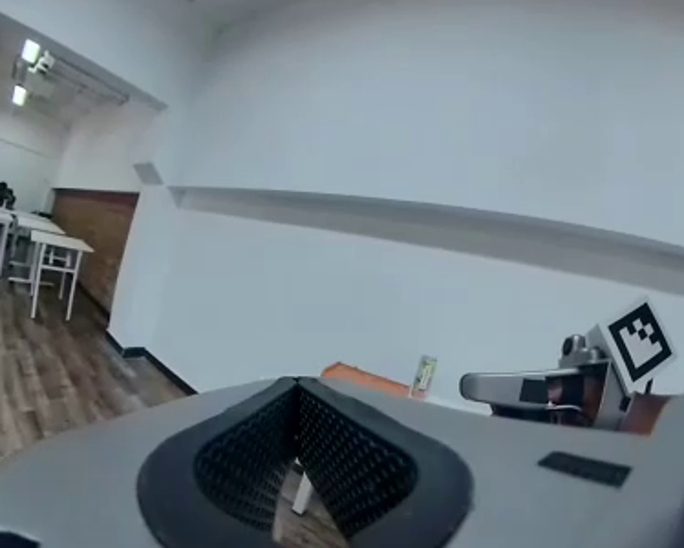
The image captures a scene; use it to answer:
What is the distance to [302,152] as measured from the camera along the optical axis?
4.523 feet

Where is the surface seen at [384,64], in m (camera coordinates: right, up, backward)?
(0.266, 1.099, -1.238)

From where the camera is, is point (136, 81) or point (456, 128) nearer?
point (456, 128)

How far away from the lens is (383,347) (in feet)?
4.236

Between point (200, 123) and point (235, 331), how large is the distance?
1.631 metres

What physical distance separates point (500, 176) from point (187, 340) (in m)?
2.117

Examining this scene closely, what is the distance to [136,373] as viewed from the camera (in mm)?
1705

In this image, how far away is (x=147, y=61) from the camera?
1.430m

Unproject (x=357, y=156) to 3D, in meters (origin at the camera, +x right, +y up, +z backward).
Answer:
(0.085, 0.562, -1.254)

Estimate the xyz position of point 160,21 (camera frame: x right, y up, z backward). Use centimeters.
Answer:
(-138.9, 203.3, -136.4)

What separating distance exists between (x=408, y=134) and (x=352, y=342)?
1.017m

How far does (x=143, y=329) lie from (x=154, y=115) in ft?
6.180

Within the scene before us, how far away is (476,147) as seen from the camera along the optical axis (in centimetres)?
105.4

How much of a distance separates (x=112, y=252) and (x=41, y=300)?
100.0 centimetres

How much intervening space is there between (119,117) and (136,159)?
1996mm

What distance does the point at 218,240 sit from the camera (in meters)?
1.781

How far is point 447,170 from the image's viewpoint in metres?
1.095

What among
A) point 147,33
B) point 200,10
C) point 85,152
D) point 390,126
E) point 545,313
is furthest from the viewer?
point 85,152

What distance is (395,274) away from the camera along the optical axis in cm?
130.5

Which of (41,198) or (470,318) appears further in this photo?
(41,198)

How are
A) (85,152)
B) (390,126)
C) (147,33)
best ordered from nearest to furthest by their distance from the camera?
(390,126), (147,33), (85,152)

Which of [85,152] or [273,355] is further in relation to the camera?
[85,152]

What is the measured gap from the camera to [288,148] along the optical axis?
1419mm
